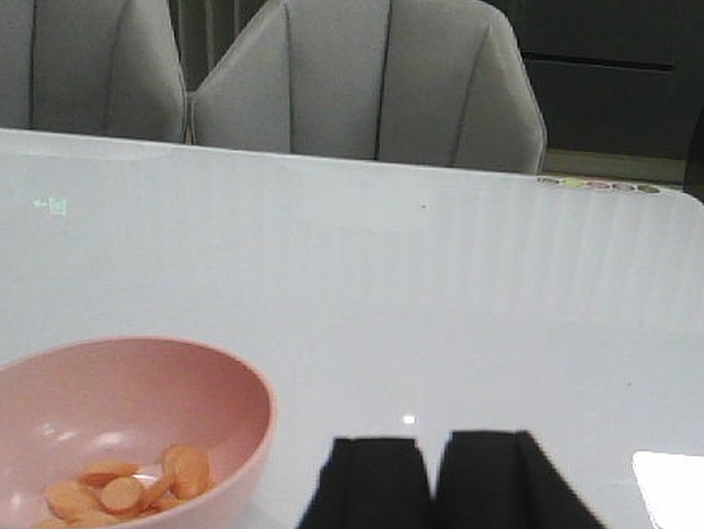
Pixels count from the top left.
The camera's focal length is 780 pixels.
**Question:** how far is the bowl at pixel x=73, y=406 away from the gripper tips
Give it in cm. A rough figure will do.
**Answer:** 29 cm

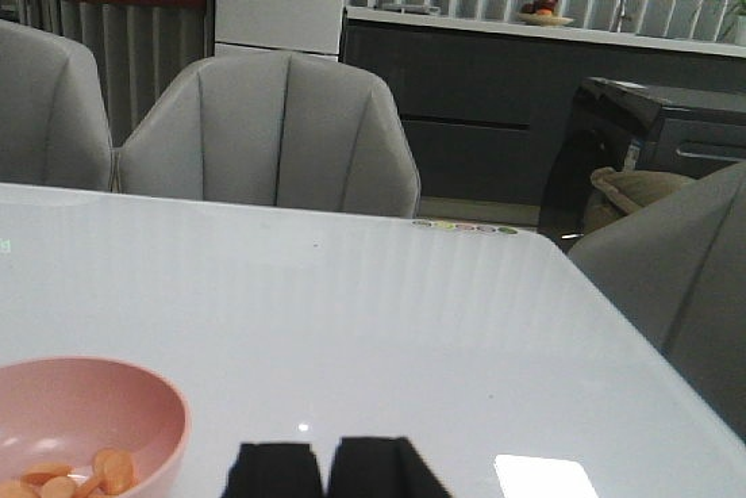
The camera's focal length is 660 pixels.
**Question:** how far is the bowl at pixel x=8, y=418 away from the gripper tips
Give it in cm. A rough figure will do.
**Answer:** 29 cm

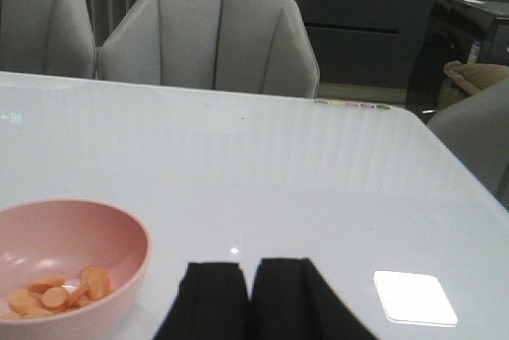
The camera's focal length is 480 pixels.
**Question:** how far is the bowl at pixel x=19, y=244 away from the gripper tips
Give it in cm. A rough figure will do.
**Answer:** 29 cm

